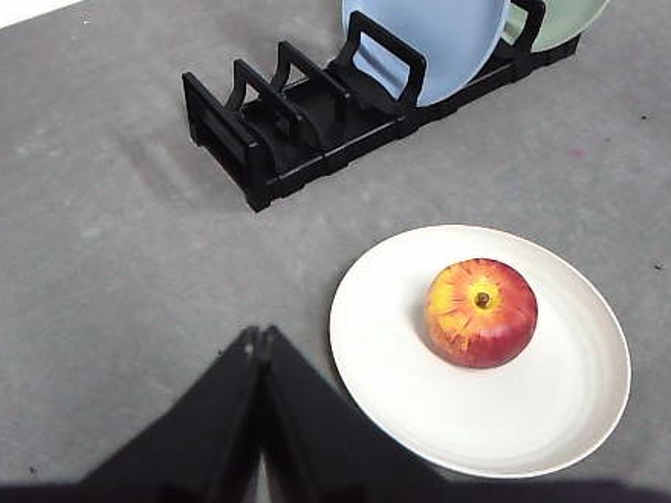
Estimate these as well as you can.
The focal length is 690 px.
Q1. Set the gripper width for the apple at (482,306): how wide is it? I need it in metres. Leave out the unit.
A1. 0.073

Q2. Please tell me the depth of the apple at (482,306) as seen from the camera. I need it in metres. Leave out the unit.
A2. 0.471

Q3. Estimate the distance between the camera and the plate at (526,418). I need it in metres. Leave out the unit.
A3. 0.461

